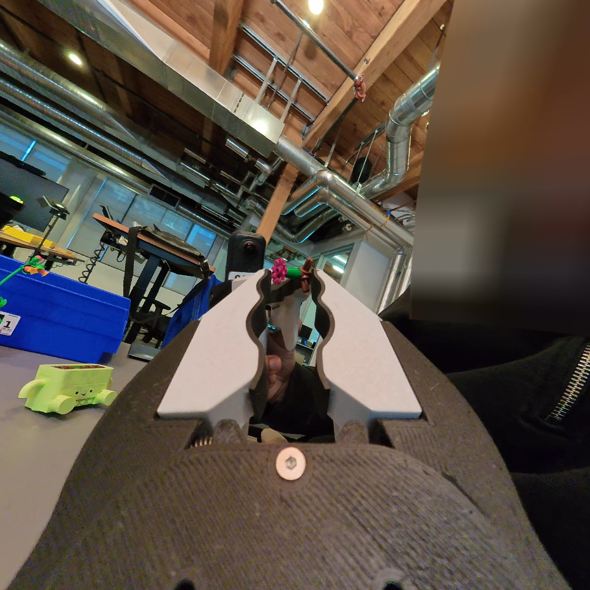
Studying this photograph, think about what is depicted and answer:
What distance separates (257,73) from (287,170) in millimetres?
1021

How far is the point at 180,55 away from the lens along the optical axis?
7.262 feet

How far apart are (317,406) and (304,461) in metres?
0.319

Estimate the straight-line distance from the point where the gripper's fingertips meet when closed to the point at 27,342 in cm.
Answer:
45.6

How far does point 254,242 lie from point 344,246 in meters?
3.684

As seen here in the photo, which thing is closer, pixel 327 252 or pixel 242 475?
pixel 242 475

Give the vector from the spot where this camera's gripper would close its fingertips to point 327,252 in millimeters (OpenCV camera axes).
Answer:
(563, -732, 4188)

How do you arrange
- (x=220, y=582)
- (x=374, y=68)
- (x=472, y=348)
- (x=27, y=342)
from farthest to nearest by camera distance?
(x=374, y=68), (x=27, y=342), (x=472, y=348), (x=220, y=582)

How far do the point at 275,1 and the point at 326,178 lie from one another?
4.242 feet

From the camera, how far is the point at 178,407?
0.064 meters

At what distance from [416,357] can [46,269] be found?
5.339m

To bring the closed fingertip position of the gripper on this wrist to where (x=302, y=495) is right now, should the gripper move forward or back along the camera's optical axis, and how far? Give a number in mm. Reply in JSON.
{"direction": "back", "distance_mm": 107}

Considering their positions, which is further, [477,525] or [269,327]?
[269,327]

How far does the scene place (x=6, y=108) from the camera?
4403 mm

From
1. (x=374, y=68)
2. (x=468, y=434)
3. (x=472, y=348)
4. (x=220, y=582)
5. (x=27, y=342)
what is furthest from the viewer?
(x=374, y=68)

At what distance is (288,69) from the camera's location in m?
2.662

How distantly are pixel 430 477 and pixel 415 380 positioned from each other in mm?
27

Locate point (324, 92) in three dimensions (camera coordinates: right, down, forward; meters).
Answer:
(0.326, -2.243, 2.748)

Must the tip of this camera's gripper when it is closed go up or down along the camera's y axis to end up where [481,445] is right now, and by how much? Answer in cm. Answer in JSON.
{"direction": "down", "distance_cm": 4.9}

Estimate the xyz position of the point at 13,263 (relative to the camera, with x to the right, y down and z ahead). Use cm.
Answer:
(-55.4, -6.2, 48.6)

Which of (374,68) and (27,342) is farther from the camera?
(374,68)

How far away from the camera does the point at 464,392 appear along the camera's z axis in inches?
8.15

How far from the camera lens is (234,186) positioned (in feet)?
15.391

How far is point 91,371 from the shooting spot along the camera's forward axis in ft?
0.920

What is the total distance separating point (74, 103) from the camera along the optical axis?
12.241 feet

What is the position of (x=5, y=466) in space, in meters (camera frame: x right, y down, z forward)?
(-0.212, 0.125, 0.181)

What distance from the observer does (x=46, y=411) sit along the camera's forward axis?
24.4 cm
